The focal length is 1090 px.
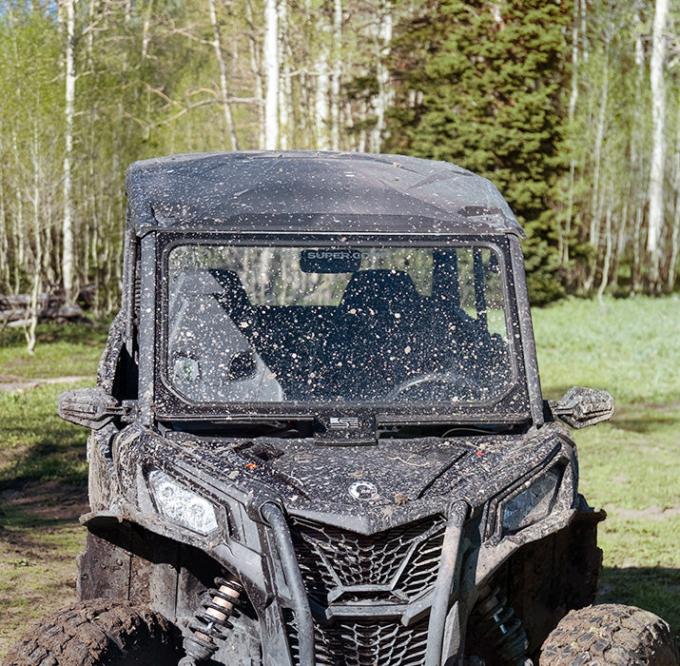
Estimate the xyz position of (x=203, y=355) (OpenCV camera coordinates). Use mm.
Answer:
(-537, 88, 4293)

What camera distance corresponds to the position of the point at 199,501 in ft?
11.6

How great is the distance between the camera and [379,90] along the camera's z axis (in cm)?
3278

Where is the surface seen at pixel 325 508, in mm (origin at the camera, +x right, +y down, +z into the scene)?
(-44, 543, 3387)

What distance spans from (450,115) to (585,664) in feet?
94.8

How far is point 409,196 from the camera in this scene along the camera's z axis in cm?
469

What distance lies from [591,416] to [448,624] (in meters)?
1.35

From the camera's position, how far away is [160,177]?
15.8 feet

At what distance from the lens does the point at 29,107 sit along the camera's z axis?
64.3 ft

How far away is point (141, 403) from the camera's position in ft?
13.2

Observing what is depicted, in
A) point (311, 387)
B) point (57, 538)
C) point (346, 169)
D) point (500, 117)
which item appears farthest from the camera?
point (500, 117)

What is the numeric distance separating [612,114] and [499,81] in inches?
207

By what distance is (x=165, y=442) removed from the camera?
3.82 metres

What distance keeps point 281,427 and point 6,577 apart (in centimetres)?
349

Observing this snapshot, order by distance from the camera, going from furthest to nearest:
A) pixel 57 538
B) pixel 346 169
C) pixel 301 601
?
pixel 57 538 → pixel 346 169 → pixel 301 601

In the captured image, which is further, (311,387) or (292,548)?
(311,387)

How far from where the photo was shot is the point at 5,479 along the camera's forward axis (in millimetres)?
9875

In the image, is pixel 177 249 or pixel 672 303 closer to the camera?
pixel 177 249

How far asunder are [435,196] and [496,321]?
2.08 feet

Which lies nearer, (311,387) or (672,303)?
(311,387)

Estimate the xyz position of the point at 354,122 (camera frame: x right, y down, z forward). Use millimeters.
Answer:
(480, -7092, 36844)

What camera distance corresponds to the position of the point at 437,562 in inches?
134

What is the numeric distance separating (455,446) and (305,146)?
74.2ft
